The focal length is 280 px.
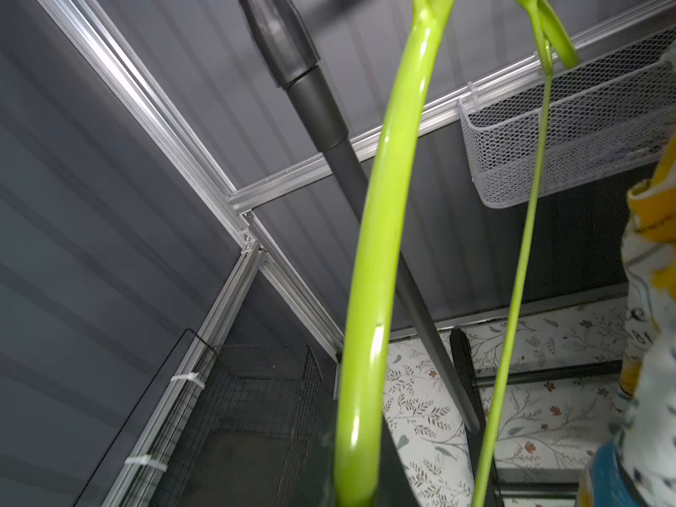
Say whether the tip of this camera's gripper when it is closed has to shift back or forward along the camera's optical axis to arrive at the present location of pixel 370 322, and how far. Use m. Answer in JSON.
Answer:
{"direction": "back", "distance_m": 0.039}

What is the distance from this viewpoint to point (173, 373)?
1.291 ft

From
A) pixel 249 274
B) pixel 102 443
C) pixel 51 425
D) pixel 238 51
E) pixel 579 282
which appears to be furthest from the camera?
pixel 579 282

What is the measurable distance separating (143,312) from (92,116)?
0.816 feet

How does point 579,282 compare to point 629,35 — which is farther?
point 579,282

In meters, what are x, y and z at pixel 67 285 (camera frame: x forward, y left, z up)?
(0.317, 0.287, -0.032)

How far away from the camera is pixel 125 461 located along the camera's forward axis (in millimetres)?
322

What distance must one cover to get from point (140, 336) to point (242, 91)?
1.143 feet

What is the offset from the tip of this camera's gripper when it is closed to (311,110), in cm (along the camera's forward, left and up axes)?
(8.9, 2.2, 13.7)

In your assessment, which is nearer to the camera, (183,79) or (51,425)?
(51,425)

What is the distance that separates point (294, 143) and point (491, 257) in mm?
438

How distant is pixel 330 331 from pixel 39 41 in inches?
26.93

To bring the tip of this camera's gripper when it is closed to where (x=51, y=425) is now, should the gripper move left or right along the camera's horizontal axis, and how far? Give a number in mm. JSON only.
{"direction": "left", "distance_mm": 273}

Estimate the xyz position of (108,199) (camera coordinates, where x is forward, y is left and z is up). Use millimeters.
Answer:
(376, 291, 65)

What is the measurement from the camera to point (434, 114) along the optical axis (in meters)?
0.404

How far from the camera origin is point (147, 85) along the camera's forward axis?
1.432ft

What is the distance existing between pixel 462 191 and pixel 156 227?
49.1cm

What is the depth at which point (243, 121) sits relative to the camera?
0.466 metres

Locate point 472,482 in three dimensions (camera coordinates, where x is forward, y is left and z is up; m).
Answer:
(0.458, -0.223, -0.353)

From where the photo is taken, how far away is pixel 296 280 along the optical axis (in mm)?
671

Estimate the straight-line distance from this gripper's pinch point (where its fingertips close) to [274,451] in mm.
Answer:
326

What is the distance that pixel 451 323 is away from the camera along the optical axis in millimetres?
674

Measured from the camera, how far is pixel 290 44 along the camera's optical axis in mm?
161

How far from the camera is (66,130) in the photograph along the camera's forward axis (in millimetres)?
355

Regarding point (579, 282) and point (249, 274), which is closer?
point (249, 274)

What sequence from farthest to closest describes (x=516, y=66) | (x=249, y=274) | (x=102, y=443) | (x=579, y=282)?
(x=579, y=282)
(x=249, y=274)
(x=516, y=66)
(x=102, y=443)

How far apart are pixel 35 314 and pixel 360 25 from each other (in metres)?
0.469
